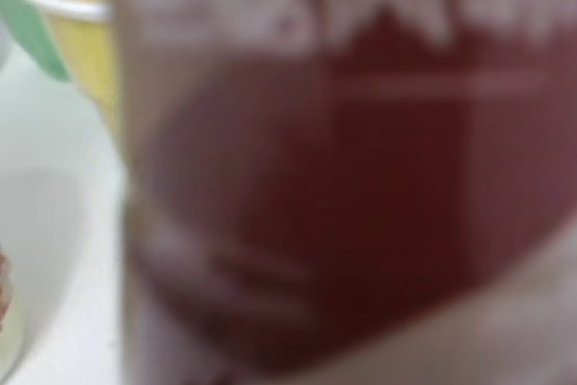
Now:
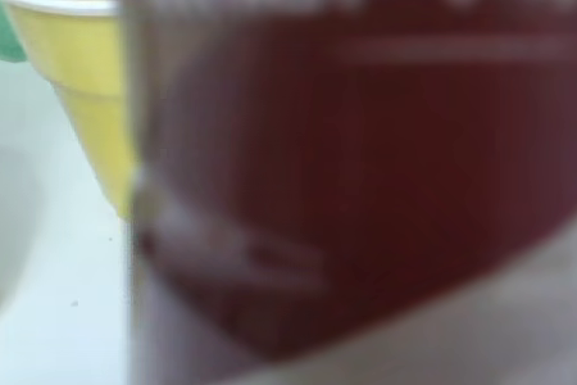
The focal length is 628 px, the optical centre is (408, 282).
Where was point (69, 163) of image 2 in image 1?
[115, 187]
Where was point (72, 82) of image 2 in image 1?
[110, 101]
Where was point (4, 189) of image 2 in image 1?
[46, 215]
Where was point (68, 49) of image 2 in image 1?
[105, 64]
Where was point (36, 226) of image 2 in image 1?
[76, 255]
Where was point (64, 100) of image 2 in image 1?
[104, 121]
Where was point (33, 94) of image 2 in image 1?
[82, 115]
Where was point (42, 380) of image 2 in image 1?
out of view
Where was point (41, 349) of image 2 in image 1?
out of view
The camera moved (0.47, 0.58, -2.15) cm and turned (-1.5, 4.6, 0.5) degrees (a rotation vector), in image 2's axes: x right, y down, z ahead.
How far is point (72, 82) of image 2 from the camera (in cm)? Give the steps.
In image 1: (110, 101)
Lens distortion: small
With the camera's turn undone = (110, 101) rotated by (1.5, -4.6, -0.5) degrees = (41, 78)
Disparity in x = 41 - 72 = -31 px
Pixels from centre = 41 - 408 = -367 px
Depth = (focal length × move right - pixels from centre × move ahead) / disparity = (628 × 0.47 - (-367) × (-2.15)) / (-31) = (295.16 - 789.05) / (-31) = -493.89 / (-31) = 15.9 cm
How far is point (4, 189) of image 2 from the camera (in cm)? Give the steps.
In image 1: (46, 215)
Lens distortion: small
With the camera's turn undone = (46, 215) rotated by (1.5, -4.6, -0.5) degrees = (-27, 198)
Disparity in x = -27 - 4 = -31 px
Pixels from centre = -27 - 408 = -435 px
Depth = (focal length × move right - pixels from centre × move ahead) / disparity = (628 × 0.47 - (-435) × (-2.15)) / (-31) = (295.16 - 935.25) / (-31) = -640.09 / (-31) = 20.6 cm
